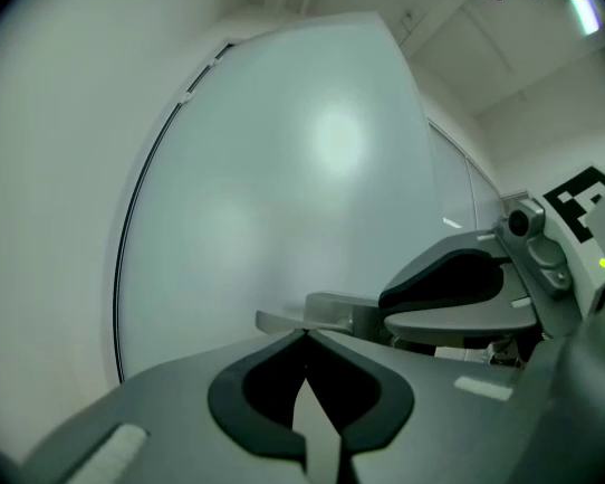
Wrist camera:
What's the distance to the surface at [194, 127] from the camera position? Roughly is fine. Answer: 565 millimeters
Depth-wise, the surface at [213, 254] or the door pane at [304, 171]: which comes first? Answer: The surface at [213, 254]
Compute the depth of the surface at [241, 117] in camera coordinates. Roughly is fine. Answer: 622 millimeters
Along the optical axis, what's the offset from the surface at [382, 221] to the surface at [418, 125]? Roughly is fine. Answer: 219 millimeters
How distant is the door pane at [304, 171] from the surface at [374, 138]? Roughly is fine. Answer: 461 millimeters
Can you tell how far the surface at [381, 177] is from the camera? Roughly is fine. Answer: 744 millimeters
